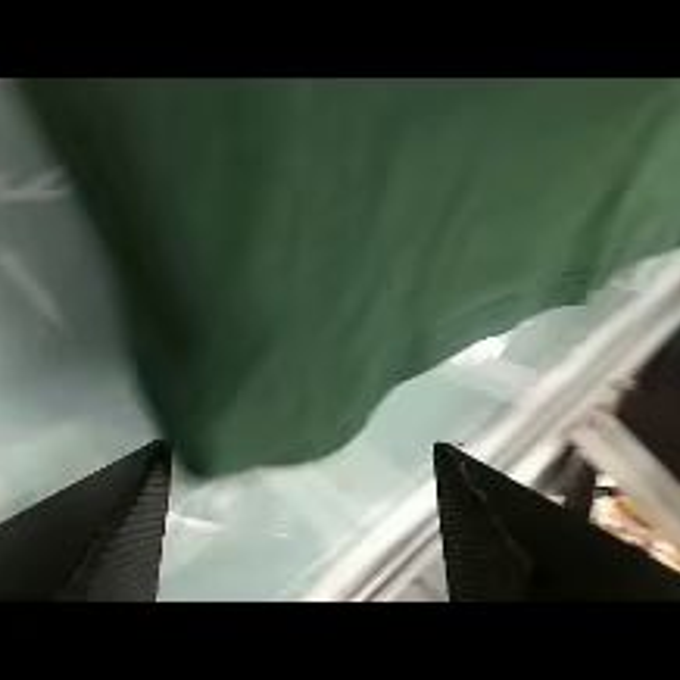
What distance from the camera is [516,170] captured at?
263 millimetres

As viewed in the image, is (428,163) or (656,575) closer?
(656,575)

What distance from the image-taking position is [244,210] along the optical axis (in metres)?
0.17

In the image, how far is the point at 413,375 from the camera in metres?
0.29

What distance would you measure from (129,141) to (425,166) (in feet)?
0.34

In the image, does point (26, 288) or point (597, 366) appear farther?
point (597, 366)

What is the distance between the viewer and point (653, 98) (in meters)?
0.32

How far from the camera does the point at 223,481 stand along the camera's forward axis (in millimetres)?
227

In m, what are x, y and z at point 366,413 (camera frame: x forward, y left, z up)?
(0.274, -0.010, -0.027)

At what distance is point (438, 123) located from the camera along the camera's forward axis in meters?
0.21

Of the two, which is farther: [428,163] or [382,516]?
[382,516]

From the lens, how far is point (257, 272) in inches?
7.28

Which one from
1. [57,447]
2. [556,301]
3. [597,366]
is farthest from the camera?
[597,366]

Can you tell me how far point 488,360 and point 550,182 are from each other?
0.09 meters

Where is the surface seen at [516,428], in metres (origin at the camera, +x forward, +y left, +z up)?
(0.456, -0.106, -0.054)

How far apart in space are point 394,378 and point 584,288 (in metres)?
0.16

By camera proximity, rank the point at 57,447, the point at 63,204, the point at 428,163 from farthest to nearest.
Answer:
the point at 428,163 → the point at 57,447 → the point at 63,204

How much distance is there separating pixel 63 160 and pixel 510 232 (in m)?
0.20

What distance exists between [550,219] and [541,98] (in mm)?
71

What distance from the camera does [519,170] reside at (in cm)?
26.5

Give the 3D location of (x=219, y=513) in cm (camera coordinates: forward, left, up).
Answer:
(23.5, 3.8, -5.5)

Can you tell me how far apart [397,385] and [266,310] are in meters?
0.10

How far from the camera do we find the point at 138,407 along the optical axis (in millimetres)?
178
